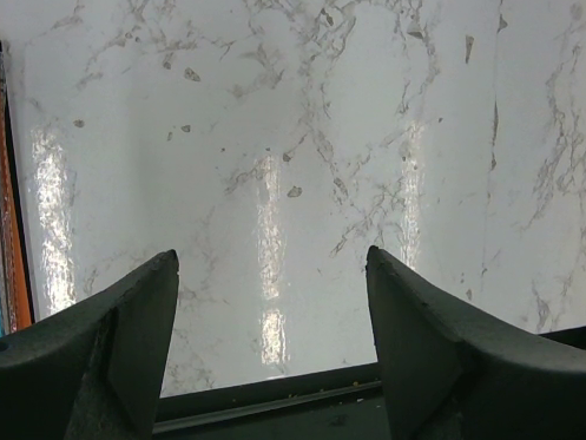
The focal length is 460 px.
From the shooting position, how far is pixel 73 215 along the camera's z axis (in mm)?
279

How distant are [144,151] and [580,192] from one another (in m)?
0.374

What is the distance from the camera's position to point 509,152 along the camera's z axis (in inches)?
15.07

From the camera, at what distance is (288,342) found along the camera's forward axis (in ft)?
1.132

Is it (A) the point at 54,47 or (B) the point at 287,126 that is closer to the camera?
(A) the point at 54,47

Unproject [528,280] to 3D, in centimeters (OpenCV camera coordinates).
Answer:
(20.7, 5.3, 41.4)

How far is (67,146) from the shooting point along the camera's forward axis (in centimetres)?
27.1

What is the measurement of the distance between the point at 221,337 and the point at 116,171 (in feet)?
0.442

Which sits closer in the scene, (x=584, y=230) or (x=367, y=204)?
(x=367, y=204)

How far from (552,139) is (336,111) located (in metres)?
0.202

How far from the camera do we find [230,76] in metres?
0.296

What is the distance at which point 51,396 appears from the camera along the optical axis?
0.065 m

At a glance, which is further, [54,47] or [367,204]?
[367,204]

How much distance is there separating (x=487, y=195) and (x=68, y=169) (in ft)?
1.031

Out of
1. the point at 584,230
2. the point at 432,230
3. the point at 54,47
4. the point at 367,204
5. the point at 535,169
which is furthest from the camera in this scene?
the point at 584,230

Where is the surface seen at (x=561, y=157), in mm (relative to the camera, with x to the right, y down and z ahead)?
(232, -54, 402)

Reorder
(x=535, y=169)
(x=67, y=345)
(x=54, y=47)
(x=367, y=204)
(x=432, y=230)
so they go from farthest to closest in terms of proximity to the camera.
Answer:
(x=535, y=169), (x=432, y=230), (x=367, y=204), (x=54, y=47), (x=67, y=345)

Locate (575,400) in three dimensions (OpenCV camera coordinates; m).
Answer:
(0.030, 0.019, 0.050)

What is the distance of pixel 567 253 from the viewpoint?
424mm

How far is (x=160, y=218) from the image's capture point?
29.7 cm

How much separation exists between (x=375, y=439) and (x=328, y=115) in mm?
262

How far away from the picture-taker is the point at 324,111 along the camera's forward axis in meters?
0.322

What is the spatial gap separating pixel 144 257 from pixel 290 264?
10.1cm
